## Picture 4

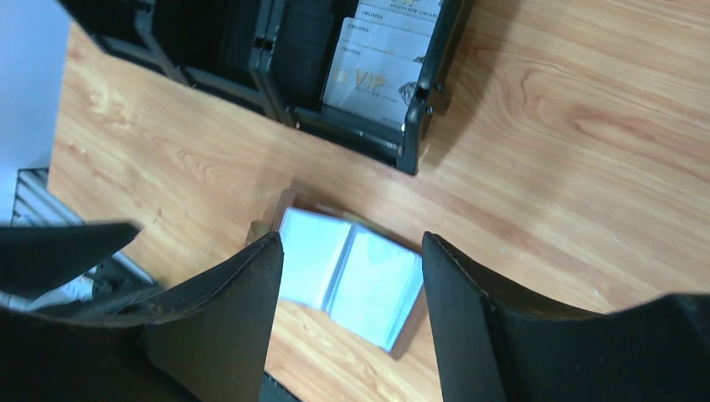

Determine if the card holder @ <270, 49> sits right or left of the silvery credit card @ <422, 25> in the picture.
left
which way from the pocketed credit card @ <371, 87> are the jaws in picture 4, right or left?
left
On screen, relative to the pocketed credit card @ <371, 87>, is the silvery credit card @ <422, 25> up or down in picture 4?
up
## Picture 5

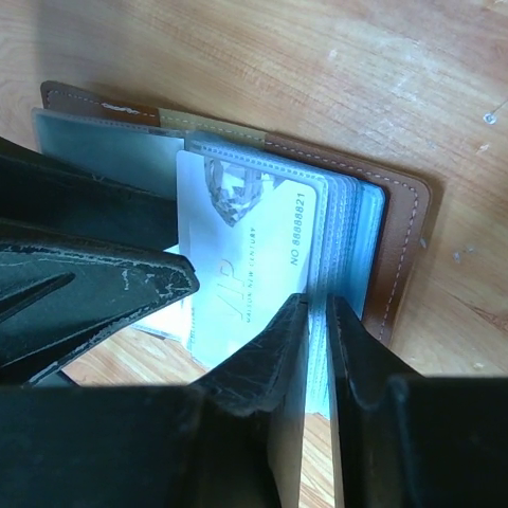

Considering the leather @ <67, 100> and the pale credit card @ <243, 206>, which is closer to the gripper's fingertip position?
the pale credit card
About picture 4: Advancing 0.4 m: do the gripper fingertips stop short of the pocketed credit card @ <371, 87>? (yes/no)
no
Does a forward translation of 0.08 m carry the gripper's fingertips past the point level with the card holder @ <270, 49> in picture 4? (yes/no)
no
